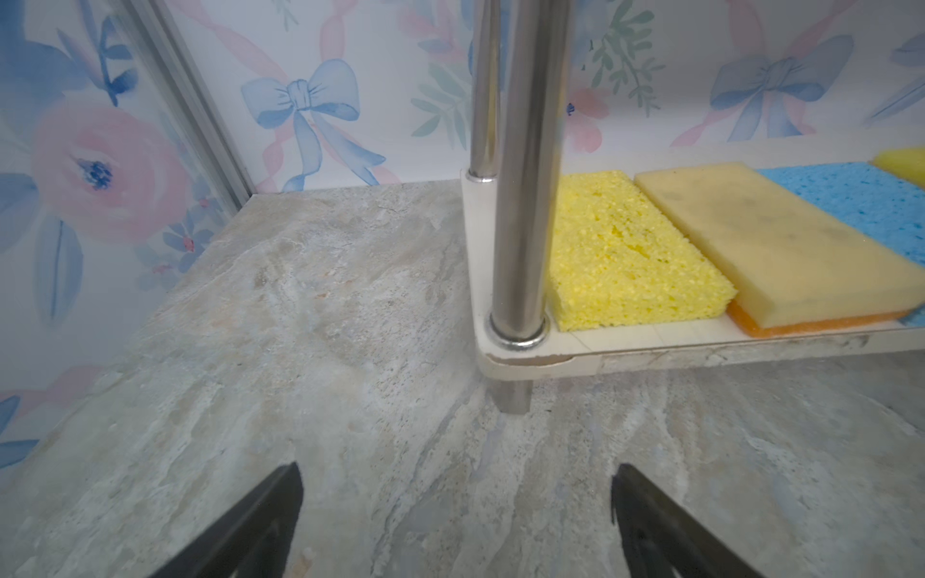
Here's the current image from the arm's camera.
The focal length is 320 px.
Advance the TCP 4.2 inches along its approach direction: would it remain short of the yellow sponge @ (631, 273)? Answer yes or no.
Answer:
No
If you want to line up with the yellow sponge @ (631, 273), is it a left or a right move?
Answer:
right
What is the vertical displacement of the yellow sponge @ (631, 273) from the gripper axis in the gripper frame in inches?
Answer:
up by 1.2
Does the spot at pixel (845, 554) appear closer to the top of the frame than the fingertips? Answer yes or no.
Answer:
No
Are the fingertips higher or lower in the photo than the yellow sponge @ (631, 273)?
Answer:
Lower
